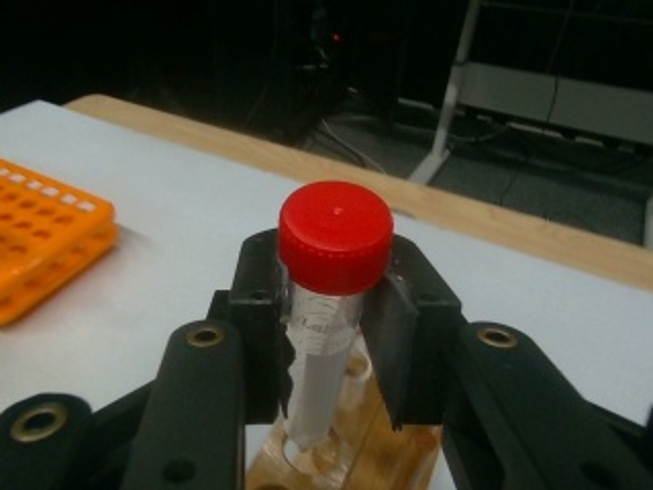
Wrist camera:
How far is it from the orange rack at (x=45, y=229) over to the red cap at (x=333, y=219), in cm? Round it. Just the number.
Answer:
33
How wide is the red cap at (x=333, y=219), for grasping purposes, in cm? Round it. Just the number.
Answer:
2
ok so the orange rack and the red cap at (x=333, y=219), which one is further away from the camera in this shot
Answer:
orange rack
